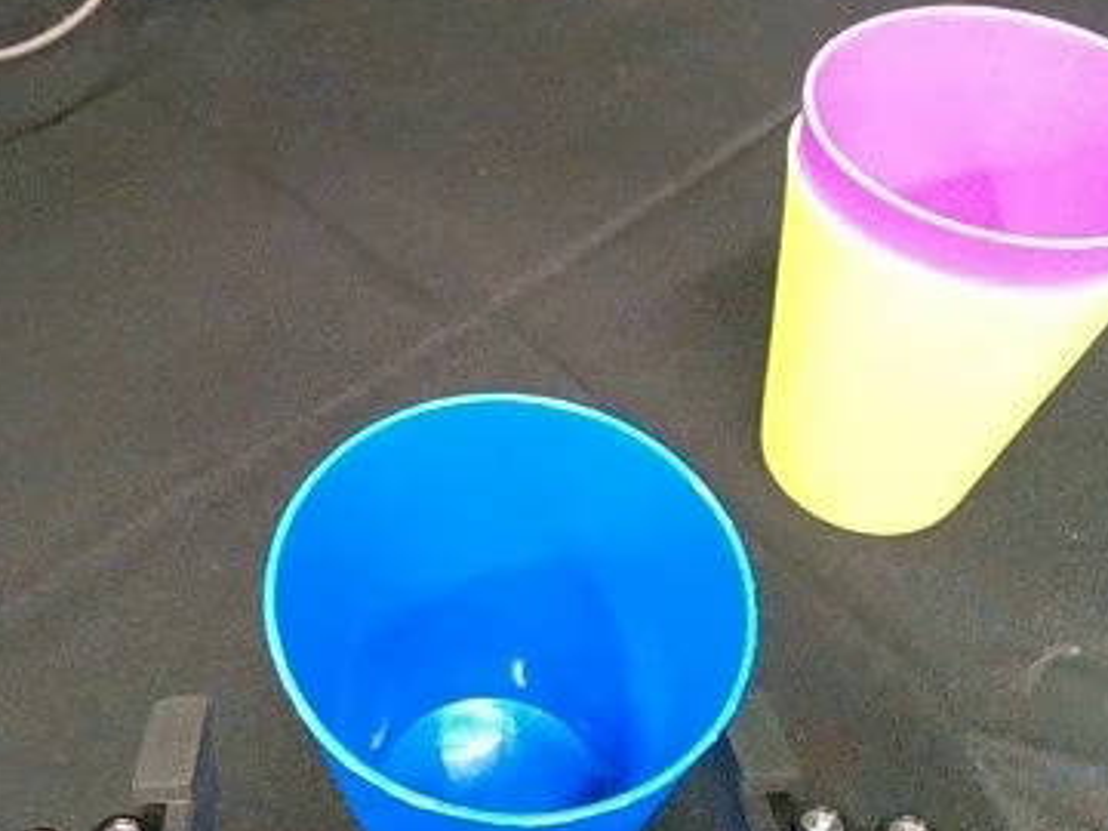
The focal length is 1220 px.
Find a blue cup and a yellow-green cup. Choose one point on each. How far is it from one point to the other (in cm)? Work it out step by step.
Blue cup: at (509, 601), depth ≈ 20.7 cm
Yellow-green cup: at (909, 401), depth ≈ 21.5 cm
Gap across the image ≈ 8.0 cm
Depth gap = 21.5 - 20.7 = 0.8 cm
Straight-line distance = sqrt(gap across the image^2 + depth gap^2) = sqrt(8.0^2 + 0.8^2) = 8.0 cm
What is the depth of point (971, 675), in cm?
23.3
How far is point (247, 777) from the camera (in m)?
0.23
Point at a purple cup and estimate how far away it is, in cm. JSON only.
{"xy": [1007, 140], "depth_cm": 22.8}
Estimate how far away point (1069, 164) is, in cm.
22.0
